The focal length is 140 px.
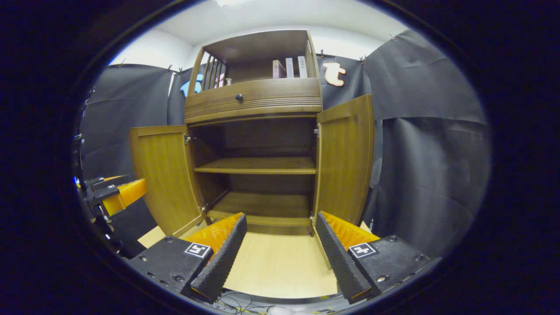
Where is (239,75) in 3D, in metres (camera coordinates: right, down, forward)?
(-0.295, -0.685, 0.778)

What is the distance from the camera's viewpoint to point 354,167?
213 mm

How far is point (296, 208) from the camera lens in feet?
2.28

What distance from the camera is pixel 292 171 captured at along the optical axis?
1.617ft

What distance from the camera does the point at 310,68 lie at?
499 millimetres

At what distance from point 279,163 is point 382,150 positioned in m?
0.83

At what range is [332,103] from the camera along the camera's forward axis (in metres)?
0.91

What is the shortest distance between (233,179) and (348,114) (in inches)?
32.75

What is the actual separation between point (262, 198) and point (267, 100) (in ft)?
2.04

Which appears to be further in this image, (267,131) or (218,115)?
(267,131)

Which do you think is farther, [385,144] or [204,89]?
[385,144]

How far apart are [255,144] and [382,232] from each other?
1.19 m

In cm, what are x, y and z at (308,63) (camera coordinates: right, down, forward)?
(14.0, -56.8, 53.7)

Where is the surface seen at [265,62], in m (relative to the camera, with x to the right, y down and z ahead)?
(-0.113, -0.789, 0.744)

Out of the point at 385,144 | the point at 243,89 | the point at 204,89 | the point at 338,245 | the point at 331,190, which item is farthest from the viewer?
the point at 385,144

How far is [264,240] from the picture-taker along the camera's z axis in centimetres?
56.4

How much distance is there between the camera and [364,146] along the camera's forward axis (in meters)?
0.18

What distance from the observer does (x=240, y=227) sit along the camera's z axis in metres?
0.12

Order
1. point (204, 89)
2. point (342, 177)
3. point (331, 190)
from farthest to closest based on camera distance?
1. point (204, 89)
2. point (331, 190)
3. point (342, 177)

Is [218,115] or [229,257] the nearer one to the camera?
[229,257]

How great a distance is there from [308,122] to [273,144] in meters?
0.25

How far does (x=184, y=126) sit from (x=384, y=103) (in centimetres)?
118.3

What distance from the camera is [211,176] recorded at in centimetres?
68.2
